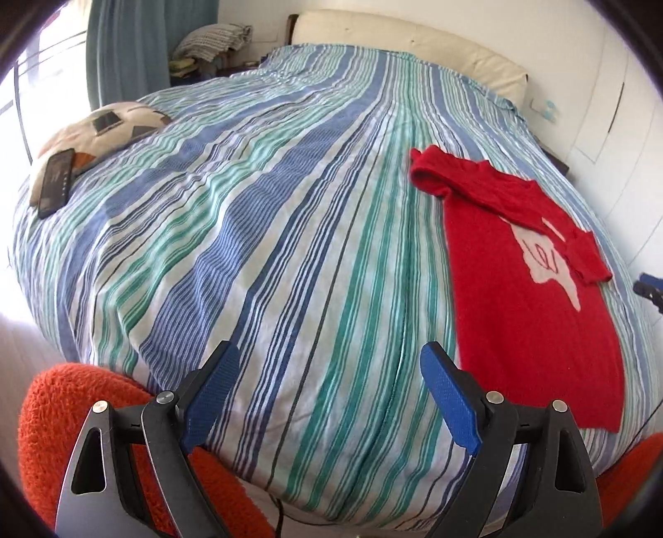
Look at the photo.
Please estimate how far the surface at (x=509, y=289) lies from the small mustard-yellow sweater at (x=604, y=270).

This image doesn't seem to have a small mustard-yellow sweater in it.

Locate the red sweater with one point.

(x=535, y=298)

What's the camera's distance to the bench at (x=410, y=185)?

I can't tell, because I don't see any bench.

